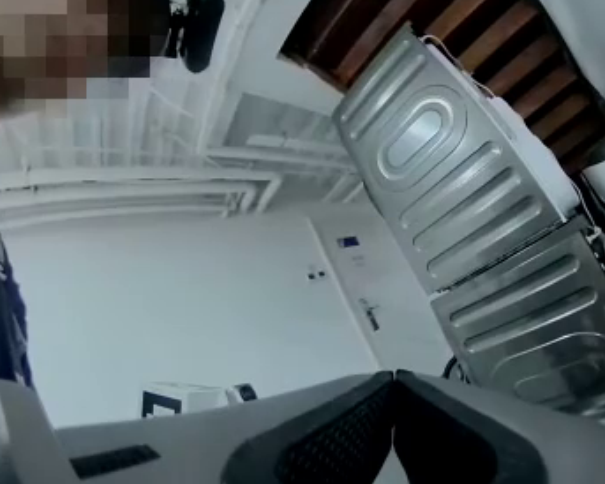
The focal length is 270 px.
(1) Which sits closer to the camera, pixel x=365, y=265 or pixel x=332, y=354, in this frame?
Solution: The closer one is pixel x=332, y=354.
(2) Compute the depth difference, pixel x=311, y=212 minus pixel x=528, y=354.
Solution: 2.33 m farther.
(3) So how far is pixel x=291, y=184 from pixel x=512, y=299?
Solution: 2.61 m
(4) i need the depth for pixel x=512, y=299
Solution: 0.55 m or so.
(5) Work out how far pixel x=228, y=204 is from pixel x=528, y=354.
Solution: ~2.28 m
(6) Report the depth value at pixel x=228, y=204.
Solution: 2.33 m or so.
